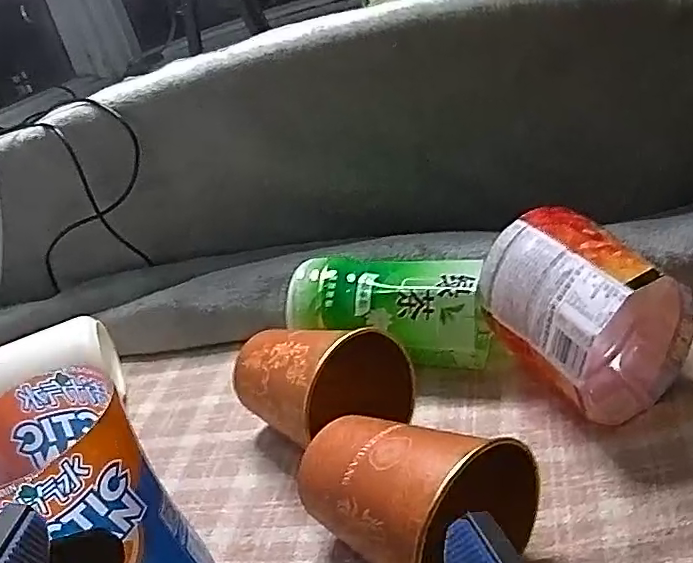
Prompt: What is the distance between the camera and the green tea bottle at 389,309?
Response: 35.1 centimetres or so.

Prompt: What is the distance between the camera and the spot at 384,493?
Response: 21.4 centimetres or so.

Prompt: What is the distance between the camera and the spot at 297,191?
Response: 45.1 centimetres or so.

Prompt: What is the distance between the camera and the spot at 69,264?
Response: 51.2 centimetres or so.

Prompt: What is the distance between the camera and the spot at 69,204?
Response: 48.0 centimetres or so.

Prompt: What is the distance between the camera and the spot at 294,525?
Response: 28.7 centimetres or so.

